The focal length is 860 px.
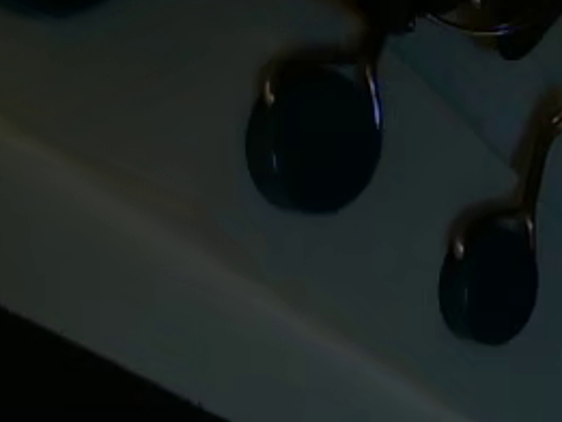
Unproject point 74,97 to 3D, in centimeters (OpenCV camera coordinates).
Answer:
(-2.3, -1.3, 9.5)

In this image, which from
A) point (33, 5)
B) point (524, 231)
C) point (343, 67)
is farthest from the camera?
point (524, 231)

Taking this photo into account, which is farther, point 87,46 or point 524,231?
point 524,231

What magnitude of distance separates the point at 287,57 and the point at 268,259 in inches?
1.04

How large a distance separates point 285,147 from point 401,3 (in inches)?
1.11

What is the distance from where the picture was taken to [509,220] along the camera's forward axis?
0.446 feet

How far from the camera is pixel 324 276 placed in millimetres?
119

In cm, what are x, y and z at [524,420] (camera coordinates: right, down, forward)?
(4.1, 3.5, 14.7)

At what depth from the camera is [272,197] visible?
11.1 cm

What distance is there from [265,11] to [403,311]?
0.162 ft

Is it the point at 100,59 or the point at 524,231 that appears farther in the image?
the point at 524,231

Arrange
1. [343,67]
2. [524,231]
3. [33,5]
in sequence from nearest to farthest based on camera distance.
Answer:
[33,5]
[343,67]
[524,231]

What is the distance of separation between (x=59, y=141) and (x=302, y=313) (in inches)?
1.63

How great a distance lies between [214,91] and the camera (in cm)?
10.4

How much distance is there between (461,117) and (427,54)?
12mm

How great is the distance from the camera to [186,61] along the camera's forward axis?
102mm

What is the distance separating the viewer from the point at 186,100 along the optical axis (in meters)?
0.103

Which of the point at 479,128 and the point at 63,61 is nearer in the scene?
the point at 63,61

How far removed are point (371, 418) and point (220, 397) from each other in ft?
0.085

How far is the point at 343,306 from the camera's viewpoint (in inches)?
4.78

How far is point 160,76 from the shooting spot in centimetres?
10.0

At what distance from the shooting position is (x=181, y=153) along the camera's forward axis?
104 millimetres

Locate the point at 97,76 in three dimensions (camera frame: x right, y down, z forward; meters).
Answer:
(-0.020, -0.015, 0.096)
